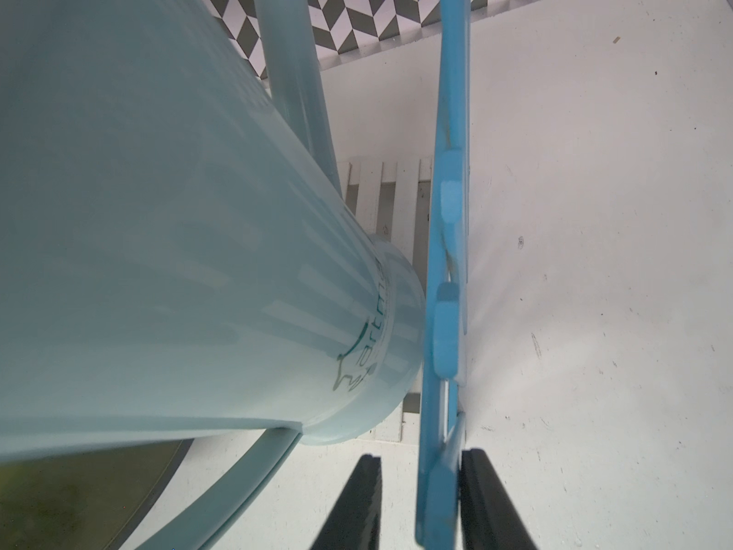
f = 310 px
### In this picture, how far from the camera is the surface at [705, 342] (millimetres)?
~189 millimeters

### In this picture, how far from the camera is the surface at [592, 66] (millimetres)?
~269 millimeters

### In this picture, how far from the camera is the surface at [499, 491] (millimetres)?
~65 millimeters

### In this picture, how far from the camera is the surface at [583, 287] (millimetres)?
~217 millimeters

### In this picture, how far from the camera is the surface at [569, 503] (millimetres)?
~183 millimeters

